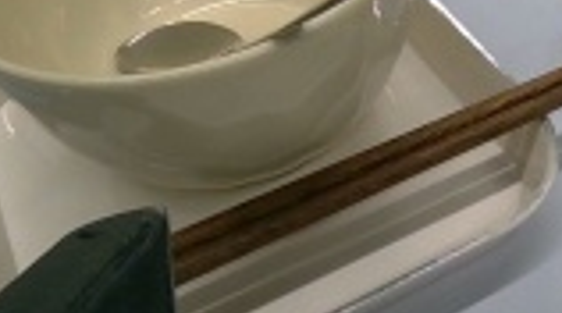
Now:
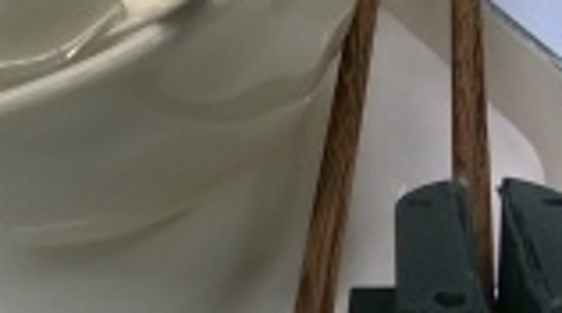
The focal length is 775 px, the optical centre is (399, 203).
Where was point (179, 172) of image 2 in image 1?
[267, 137]
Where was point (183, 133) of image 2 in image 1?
[274, 108]
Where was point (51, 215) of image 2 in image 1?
[186, 151]
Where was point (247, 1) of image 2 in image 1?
[322, 31]
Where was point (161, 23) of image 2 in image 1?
[272, 39]
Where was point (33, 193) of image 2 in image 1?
[181, 132]
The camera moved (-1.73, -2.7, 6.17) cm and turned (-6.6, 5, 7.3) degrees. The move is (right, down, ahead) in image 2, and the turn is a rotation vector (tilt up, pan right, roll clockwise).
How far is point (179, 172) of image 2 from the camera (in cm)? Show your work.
Match in image 1: (267, 137)
Lens distortion: small
Without the rotation = (267, 137) rotated by (6.6, -5, -7.3) degrees = (180, 66)
Shift in y = 66 - 172 = -106 px
Pixels from centre = 66 - 203 = -137 px
Depth = (focal length · move down - pixels from centre · move ahead) / shift = (775 · (-2.7) - (-137) · 6.17) / (-106) = (-2092.5 - (-845.29)) / (-106) = -1247.21 / (-106) = 11.8 cm
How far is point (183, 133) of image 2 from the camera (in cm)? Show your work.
Match in image 1: (274, 108)
Lens distortion: small
Without the rotation = (274, 108) rotated by (6.6, -5, -7.3) degrees = (183, 35)
Shift in y = 35 - 133 = -98 px
Pixels from centre = 35 - 203 = -168 px
Depth = (focal length · move down - pixels from centre · move ahead) / shift = (775 · (-2.7) - (-168) · 6.17) / (-98) = (-2092.5 - (-1036.56)) / (-98) = -1055.94 / (-98) = 10.8 cm
